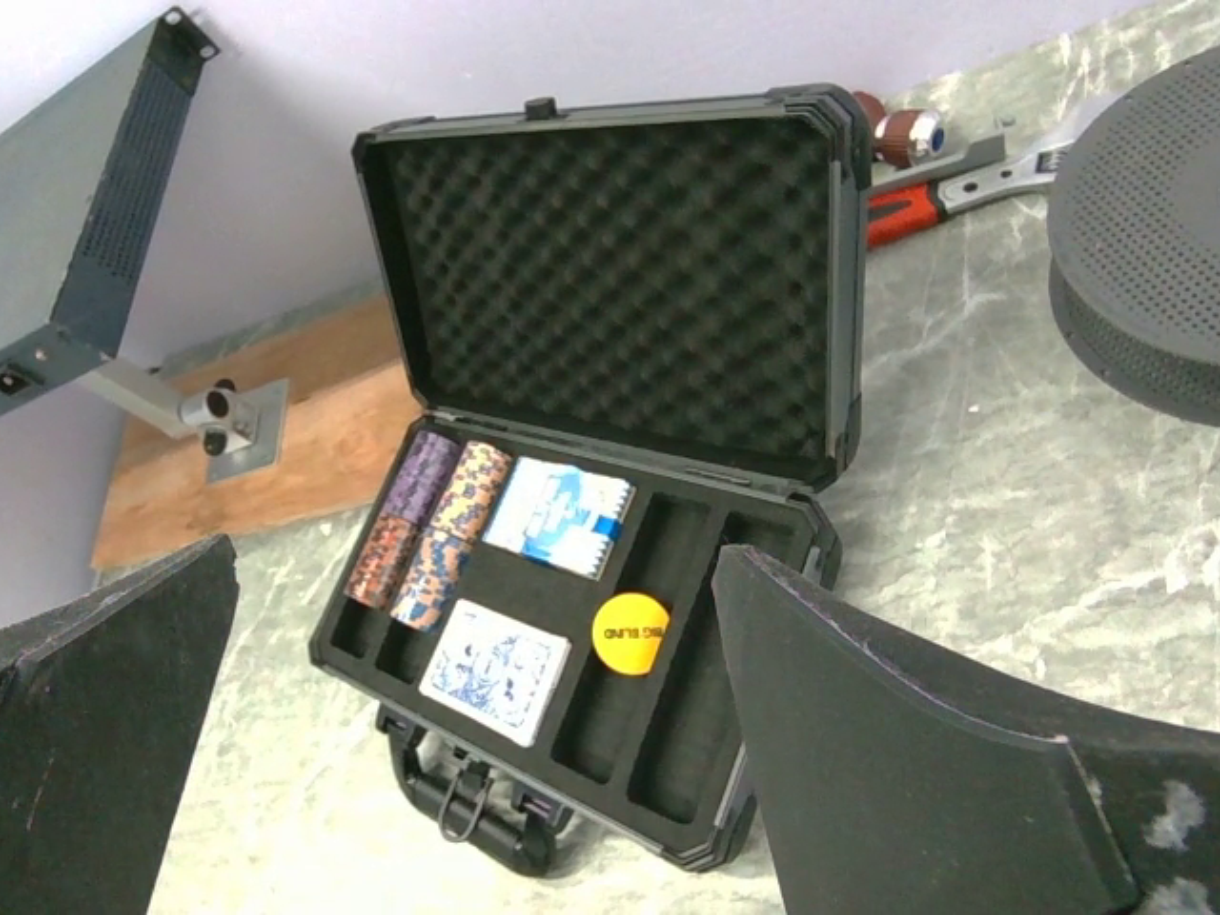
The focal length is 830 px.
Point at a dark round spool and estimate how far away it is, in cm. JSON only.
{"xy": [1186, 229], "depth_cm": 40.8}
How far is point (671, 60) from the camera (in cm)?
60.3
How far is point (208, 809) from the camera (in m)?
0.678
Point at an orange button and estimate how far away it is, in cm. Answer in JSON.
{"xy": [630, 631], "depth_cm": 49.5}
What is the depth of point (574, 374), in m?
0.562
